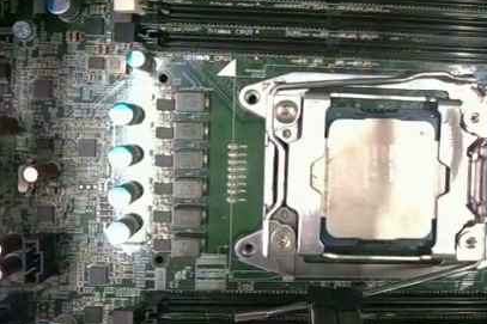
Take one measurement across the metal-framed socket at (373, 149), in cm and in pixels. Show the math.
True span: about 7.7 cm
Endpoints: (371, 279), (375, 76)
Span in the image = sqrt((375 - 371)^2 + (279 - 76)^2) = 203 px
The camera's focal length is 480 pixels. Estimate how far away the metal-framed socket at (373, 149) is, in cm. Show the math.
Distance from the camera = focal length * true span / span in the image = 480 * 7.7 / 203 = 18.2 cm
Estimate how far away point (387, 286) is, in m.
0.180
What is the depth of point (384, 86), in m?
0.178
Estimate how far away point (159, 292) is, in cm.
17.5
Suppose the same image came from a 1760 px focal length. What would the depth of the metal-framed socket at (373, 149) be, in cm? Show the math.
Distance from the camera = focal length * true span / span in the image = 1760 * 7.7 / 203 = 66.8 cm
